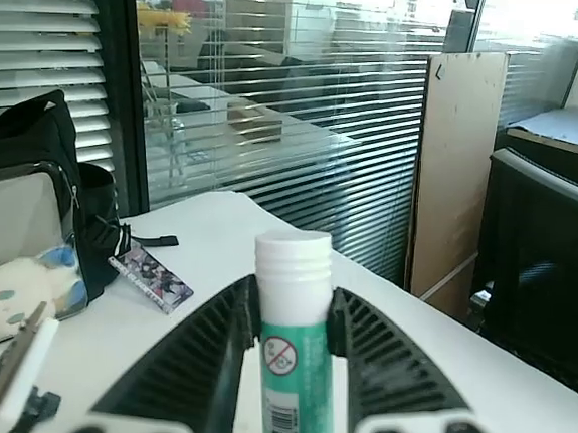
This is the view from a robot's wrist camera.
| depth reading for the plush toy at 17,291 (centimeters) | 46.3 |
| the black bag at 37,171 observed depth (centimeters) | 44.7 |
| distance the black bag at 37,171 to the point at 320,7 (centimeters) | 61.9 |
| closer to camera (the small card at 150,273 vs the point at 497,13) | small card at 150,273 |
